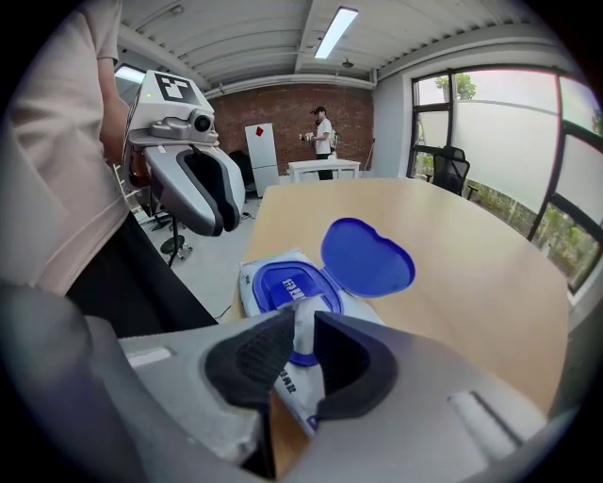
Q1. Depth of the surface at column 356, row 136 from the viewer? Measure in meters. Tell me briefly.
A1. Estimated at 3.16 m.

Q2. Along the viewing direction, how far away is the surface at column 367, row 119? Measure in meters. Tell me briefly.
A2. About 2.91 m.

Q3. Is distance camera to the surface at column 331, row 120 smaller than 5 m?
A3. Yes.

Q4. how far apart the surface at column 280, row 139 and the surface at column 239, row 306
Measure in meters. Tell me briefly.
A4. 3.86 m or so.

Q5. Straight-line distance, the surface at column 356, row 136 to the surface at column 331, row 120? Measure in meters. Tell me briefly.
A5. I'd say 0.81 m.

Q6. The surface at column 311, row 130 from the surface at column 367, row 119, distance? Measure in meters. Tell me briefly.
A6. Straight line: 1.61 m.

Q7. the depth at the surface at column 311, row 130? Measure in meters. Tell me briefly.
A7. 3.00 m or so.

